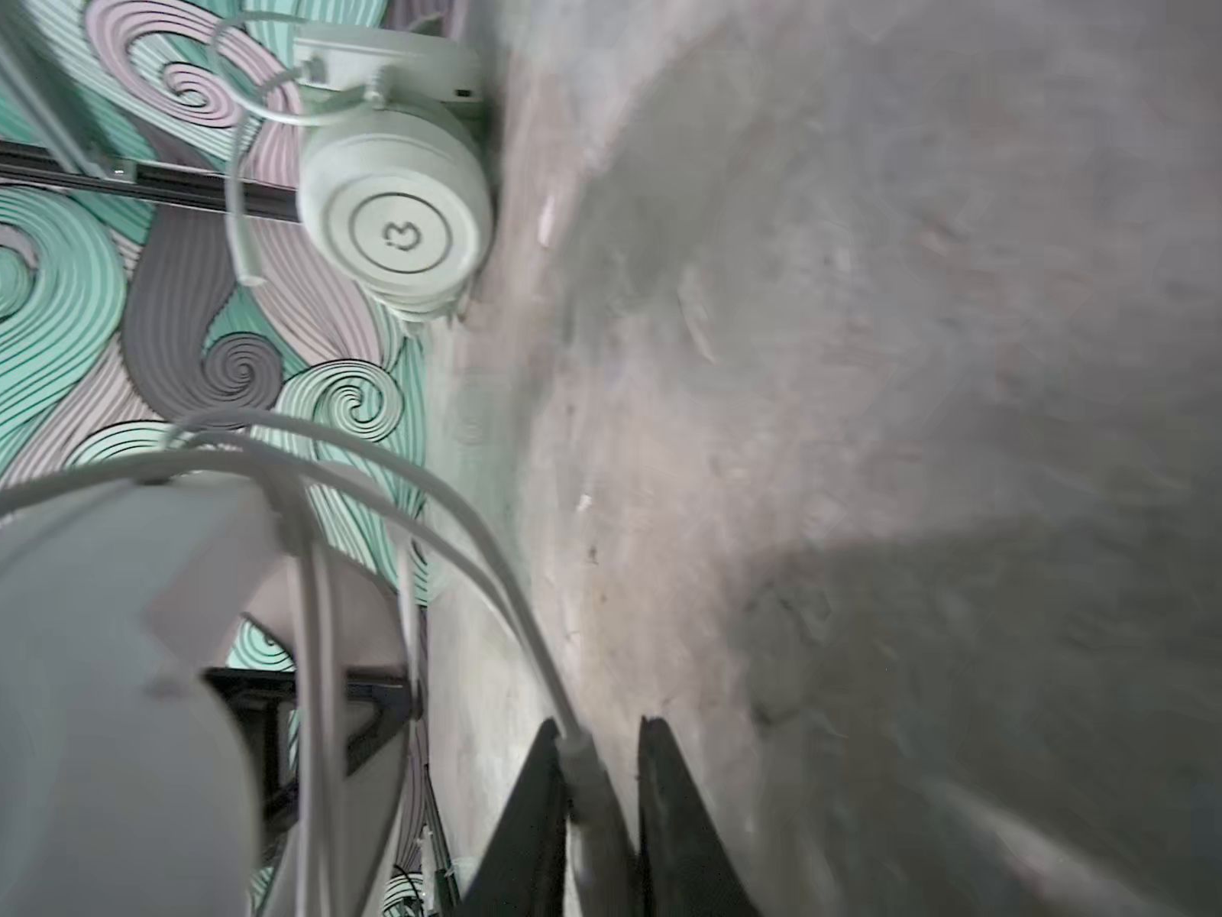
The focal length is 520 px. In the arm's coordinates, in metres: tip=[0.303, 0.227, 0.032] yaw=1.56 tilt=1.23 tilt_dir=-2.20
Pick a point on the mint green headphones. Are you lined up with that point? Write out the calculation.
Mint green headphones: pixel (402, 223)
Spot straight below the gripper: (720, 721)
Offset right in the image ≈ -0.188 m
Offset up in the image ≈ 0.183 m
Image right, in the arm's axes = (cos(yaw), sin(yaw)) = (cos(1.56), sin(1.56)) = (0.011, 1.000)
Image up, in the arm's axes = (-sin(yaw), cos(yaw)) = (-1.000, 0.011)
Move = offset right × image right + offset up × image up = -0.188 × (0.011, 1.000) + 0.183 × (-1.000, 0.011) = (-0.185, -0.186) m
Goal = tip + move = (0.303, 0.227) + (-0.185, -0.186) = (0.118, 0.041) m
Length of the move = √((-0.185)² + (-0.186)²) = 0.262 m
Lined up (within 0.02 m)? 0.262 ≥ 0.02, so no
